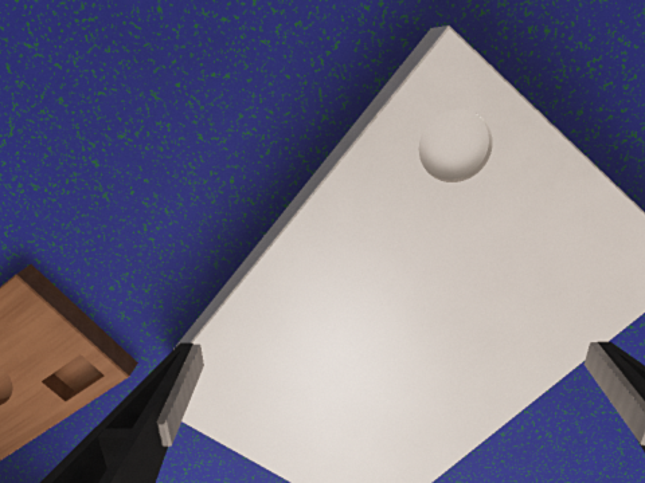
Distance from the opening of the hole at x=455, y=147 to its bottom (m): 0.003
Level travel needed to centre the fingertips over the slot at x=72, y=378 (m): 0.124
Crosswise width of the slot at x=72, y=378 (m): 0.012
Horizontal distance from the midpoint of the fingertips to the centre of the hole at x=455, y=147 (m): 0.038
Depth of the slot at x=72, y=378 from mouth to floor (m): 0.006
